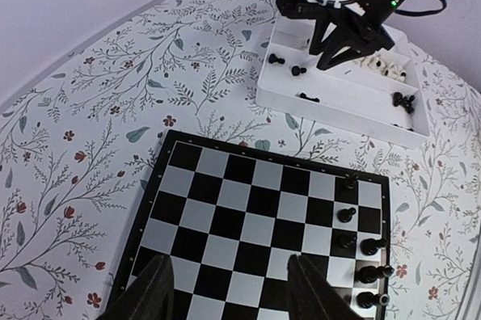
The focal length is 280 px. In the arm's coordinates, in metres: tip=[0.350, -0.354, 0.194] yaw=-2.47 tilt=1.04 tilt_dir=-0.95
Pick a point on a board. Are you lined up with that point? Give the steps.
Board: pixel (227, 208)
Spot straight below the gripper: (217, 283)
Offset right in the image ≈ 0.009 m
Offset up in the image ≈ 0.077 m
Image right, in the arm's axes = (cos(yaw), sin(yaw)) = (cos(-2.47), sin(-2.47)) = (-0.783, -0.622)
Image up, in the arm's axes = (-sin(yaw), cos(yaw)) = (0.622, -0.783)
Move = offset right · image right + offset up · image up = 0.009 · (-0.783, -0.622) + 0.077 · (0.622, -0.783) = (0.041, -0.066) m
Target = tip + move = (0.350, -0.354) + (0.041, -0.066) = (0.391, -0.420) m
Distance to move = √(0.041² + (-0.066)²) = 0.078 m
Lined up (within 0.02 m)? 0.078 ≥ 0.02, so no
